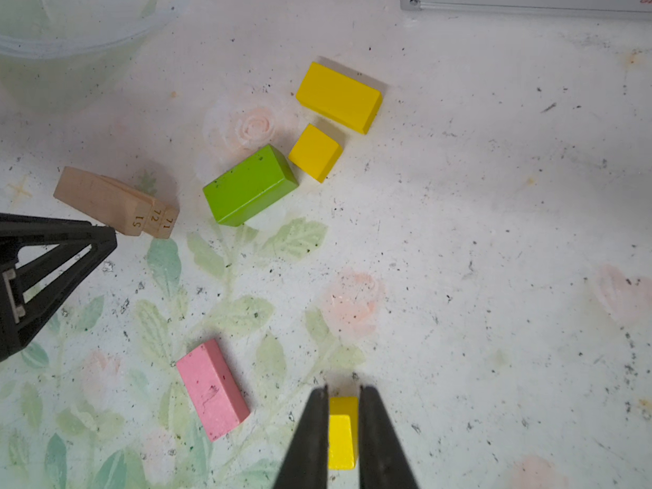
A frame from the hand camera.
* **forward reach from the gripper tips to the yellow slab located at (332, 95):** 211 millimetres
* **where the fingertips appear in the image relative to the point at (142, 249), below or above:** below
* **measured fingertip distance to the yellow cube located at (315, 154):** 191 millimetres
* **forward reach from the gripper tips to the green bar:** 174 millimetres
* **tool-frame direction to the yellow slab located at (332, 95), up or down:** up
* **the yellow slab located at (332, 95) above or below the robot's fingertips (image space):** above
